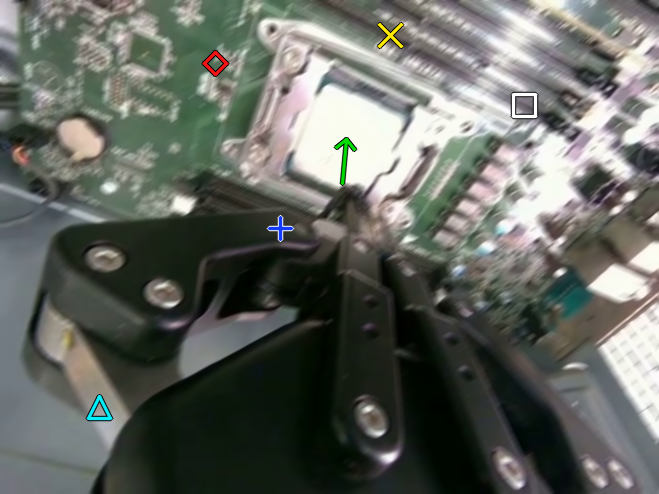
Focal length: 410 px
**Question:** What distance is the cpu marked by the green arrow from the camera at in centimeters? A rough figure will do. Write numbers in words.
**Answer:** eighteen centimetres

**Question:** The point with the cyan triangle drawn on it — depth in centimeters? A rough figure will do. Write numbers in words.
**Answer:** seven centimetres

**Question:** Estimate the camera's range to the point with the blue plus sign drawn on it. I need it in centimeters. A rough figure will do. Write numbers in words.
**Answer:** eleven centimetres

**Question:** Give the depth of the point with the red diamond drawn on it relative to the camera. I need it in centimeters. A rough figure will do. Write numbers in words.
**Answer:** seventeen centimetres

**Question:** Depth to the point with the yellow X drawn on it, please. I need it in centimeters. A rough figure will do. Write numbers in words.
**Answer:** sixteen centimetres

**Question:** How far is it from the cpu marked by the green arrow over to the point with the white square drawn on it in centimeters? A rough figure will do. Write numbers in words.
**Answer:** eight centimetres

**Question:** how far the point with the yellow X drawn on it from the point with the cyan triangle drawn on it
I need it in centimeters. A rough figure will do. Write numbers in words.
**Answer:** sixteen centimetres

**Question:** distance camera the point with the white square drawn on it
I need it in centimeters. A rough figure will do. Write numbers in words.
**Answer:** eighteen centimetres

